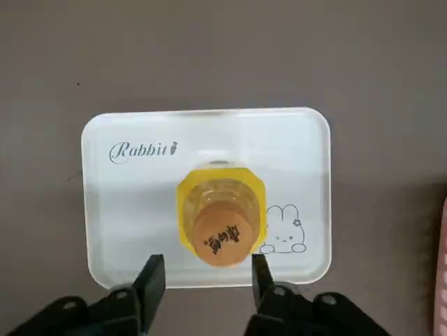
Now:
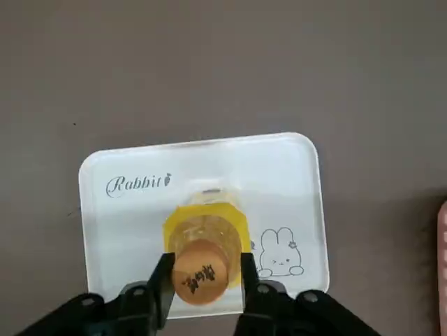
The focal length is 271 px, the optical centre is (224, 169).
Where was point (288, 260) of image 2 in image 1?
[291, 238]
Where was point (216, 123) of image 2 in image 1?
[227, 93]
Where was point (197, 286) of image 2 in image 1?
[219, 247]
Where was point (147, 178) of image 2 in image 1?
[152, 145]
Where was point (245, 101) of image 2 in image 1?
[259, 72]
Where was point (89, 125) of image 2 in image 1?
[94, 86]
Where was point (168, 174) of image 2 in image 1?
[175, 143]
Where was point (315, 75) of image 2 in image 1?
[334, 49]
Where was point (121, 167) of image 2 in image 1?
[125, 132]
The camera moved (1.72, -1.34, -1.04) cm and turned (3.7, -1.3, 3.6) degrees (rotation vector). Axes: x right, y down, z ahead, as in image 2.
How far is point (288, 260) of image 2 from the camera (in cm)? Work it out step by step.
Match in image 1: (291, 238)
Lens distortion: small
Without the rotation = (291, 238) rotated by (-3.7, 1.3, -3.6) degrees = (304, 253)
Parallax in x = 304 - 288 = 16 px
Pixels from centre = 304 - 224 = 80 px
Depth = (focal length * move right - pixels from centre * move ahead) / parallax = (271 * 1.72 - 80 * (-1.04)) / 16 = (466.12 - (-83.2)) / 16 = 549.32 / 16 = 34.3 cm
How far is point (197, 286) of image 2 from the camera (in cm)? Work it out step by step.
Match in image 1: (219, 247)
Lens distortion: small
Without the rotation = (219, 247) rotated by (-3.7, 1.3, -3.6) degrees = (231, 266)
Parallax in x = 231 - 197 = 34 px
Pixels from centre = 231 - 224 = 7 px
Depth = (focal length * move right - pixels from centre * move ahead) / parallax = (271 * 1.72 - 7 * (-1.04)) / 34 = (466.12 - (-7.28)) / 34 = 473.4 / 34 = 13.9 cm
